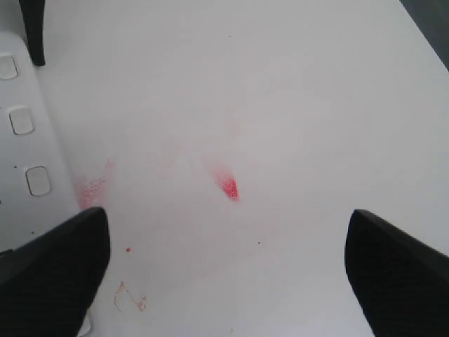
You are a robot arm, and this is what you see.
forward distance from fingertips along the approach axis to the switch @ x=38, y=180 ... 9 cm
the switch @ x=38, y=180 L/R of the gripper ... left
